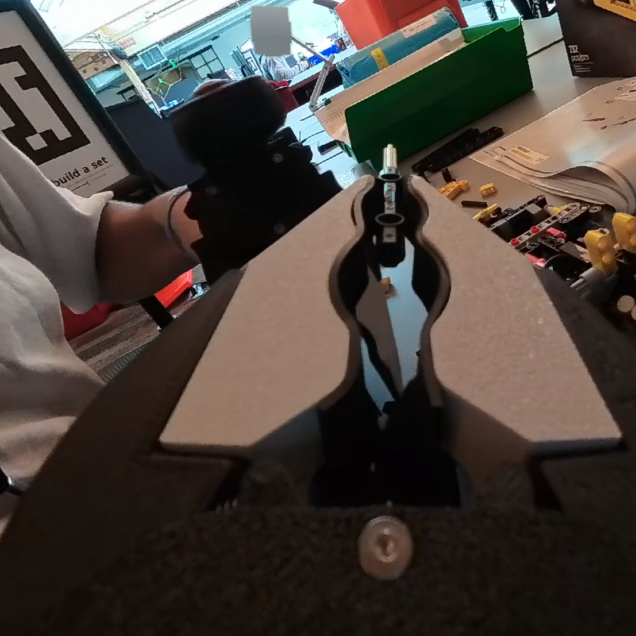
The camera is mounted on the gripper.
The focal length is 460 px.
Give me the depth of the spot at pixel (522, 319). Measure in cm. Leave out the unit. 8.0
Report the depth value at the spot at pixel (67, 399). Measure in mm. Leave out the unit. 321
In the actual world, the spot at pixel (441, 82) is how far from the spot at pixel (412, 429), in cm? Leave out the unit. 49.9
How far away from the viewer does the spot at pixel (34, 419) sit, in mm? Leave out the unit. 298
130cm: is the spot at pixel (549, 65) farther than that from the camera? no
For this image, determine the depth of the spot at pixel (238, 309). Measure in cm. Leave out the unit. 9.1
